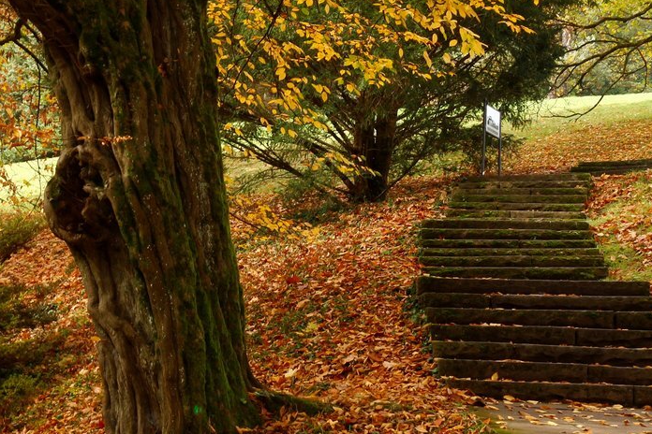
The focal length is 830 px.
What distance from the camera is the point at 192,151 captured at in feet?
20.4

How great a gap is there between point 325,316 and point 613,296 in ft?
11.4

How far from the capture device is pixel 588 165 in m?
17.5

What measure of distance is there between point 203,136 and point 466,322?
4375mm

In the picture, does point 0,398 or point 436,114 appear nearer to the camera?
point 0,398

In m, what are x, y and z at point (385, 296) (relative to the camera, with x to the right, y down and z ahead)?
(0.75, 1.00, 10.38)

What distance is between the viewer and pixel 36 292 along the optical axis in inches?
519

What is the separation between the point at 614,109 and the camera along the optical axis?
31.4 m

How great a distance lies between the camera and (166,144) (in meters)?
5.98

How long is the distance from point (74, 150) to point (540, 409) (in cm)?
444

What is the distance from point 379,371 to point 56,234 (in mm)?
3688

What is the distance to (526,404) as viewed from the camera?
7.47m

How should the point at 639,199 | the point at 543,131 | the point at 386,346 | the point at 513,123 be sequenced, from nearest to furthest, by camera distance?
the point at 386,346 < the point at 639,199 < the point at 513,123 < the point at 543,131

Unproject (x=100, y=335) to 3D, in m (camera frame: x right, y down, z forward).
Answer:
(-1.65, 0.87, 6.20)

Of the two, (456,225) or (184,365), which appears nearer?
(184,365)

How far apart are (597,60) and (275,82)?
9308 mm

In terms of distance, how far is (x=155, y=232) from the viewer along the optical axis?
19.1 feet

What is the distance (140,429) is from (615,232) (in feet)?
28.1

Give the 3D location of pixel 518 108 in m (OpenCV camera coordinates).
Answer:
(3.96, -2.24, 16.75)

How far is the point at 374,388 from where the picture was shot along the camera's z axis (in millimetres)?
7401

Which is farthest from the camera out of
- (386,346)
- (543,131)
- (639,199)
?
(543,131)

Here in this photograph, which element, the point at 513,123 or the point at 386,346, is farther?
the point at 513,123

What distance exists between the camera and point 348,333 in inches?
371
